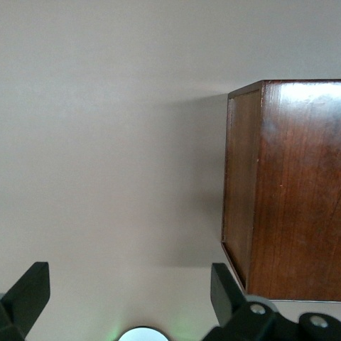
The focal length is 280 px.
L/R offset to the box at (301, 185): right 24cm
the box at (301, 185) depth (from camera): 40cm
